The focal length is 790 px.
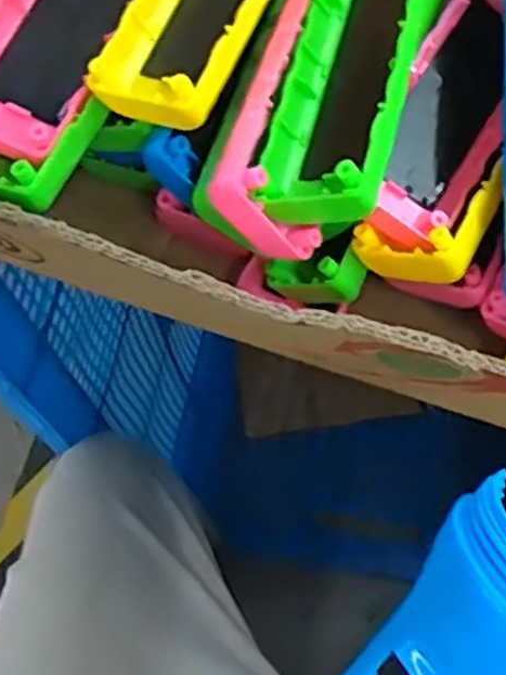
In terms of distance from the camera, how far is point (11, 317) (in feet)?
1.79

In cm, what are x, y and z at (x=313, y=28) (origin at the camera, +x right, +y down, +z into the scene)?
(2.1, -10.9, 27.1)

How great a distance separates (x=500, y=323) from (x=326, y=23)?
12.4cm

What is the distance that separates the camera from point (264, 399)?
108.4cm

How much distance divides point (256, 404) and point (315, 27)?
84.1 centimetres

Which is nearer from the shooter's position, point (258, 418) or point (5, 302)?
point (5, 302)

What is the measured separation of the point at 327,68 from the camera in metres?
0.27

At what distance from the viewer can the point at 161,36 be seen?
0.27 metres

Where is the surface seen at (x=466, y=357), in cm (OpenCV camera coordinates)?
(6.0, 0.5, 21.9)

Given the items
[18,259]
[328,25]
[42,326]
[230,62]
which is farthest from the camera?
[42,326]

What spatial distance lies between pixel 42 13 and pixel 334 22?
0.345ft

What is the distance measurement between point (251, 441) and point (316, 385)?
0.395ft

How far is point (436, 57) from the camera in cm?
28.4

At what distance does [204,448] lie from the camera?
1.11 m

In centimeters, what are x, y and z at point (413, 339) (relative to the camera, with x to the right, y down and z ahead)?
(4.6, 0.1, 22.2)

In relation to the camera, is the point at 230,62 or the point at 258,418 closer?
the point at 230,62

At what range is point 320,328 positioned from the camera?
23.2 centimetres

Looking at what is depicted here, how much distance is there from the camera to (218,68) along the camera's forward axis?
0.809 feet

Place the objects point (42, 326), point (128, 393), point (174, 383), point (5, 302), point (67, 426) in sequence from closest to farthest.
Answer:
point (5, 302) < point (42, 326) < point (67, 426) < point (128, 393) < point (174, 383)

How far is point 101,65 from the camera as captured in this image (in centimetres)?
25.4

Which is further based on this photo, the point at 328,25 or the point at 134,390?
the point at 134,390

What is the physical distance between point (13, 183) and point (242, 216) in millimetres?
77
